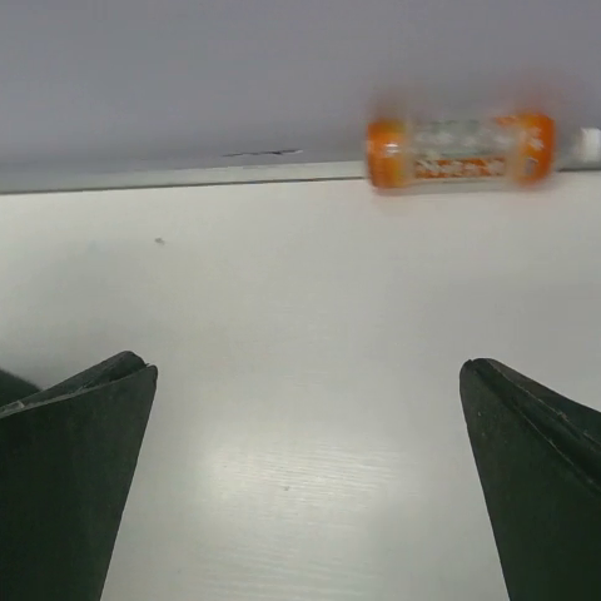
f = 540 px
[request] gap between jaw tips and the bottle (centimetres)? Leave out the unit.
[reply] 42.1
